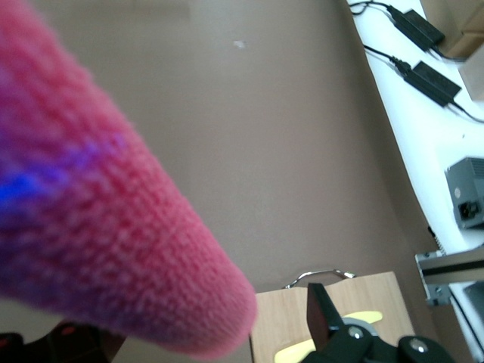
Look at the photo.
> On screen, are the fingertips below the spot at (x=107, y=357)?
no
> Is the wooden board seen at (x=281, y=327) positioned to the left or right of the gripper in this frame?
right
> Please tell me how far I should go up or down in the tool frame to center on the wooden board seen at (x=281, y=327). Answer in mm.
174 millimeters down
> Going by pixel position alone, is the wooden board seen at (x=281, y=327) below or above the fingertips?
below
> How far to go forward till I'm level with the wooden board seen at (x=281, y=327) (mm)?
approximately 232 millimeters
